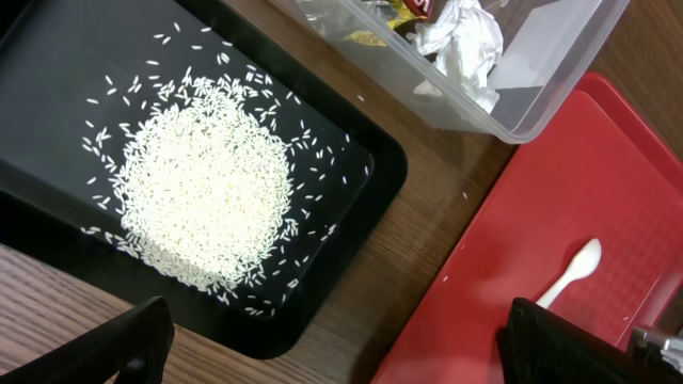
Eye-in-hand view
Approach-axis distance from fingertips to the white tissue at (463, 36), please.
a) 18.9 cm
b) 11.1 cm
a
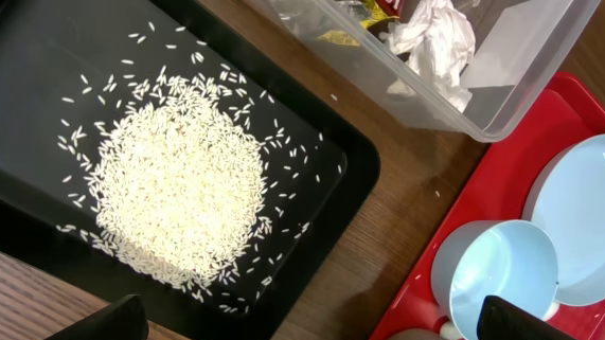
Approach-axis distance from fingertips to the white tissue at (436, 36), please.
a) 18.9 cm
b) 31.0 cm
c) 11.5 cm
a
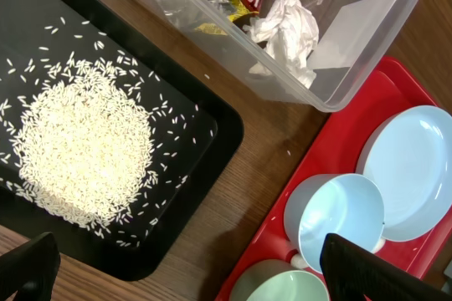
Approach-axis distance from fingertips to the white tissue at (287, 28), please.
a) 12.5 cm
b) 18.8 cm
b
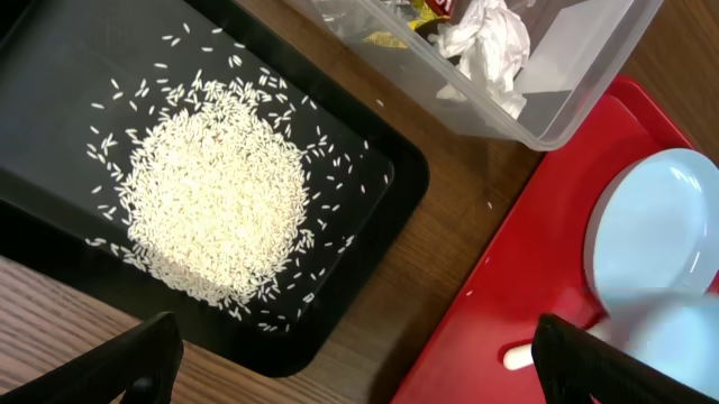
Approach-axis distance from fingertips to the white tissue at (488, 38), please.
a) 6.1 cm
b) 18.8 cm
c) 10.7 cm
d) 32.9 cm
b
